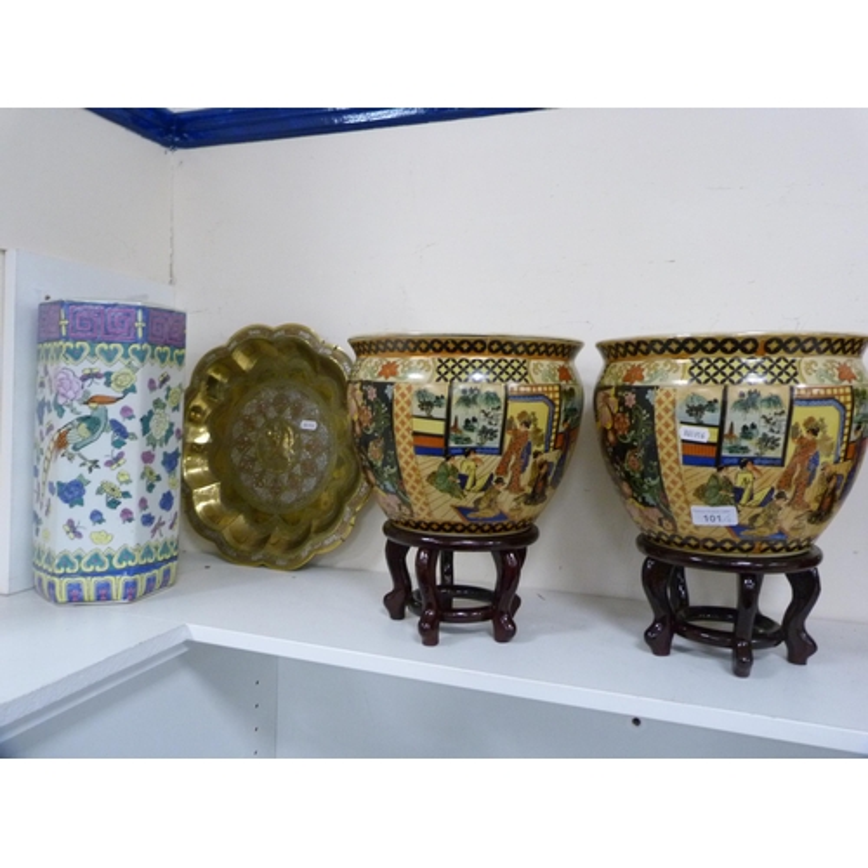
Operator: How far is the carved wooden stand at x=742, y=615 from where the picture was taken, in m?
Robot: 1.031 m
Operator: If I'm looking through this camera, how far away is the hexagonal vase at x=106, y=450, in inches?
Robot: 45.5 in
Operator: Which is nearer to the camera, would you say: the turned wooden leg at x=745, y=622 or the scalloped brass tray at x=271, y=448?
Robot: The turned wooden leg
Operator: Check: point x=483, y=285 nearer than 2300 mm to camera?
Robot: Yes
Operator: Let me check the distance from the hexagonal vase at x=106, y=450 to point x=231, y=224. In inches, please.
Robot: 14.0 in
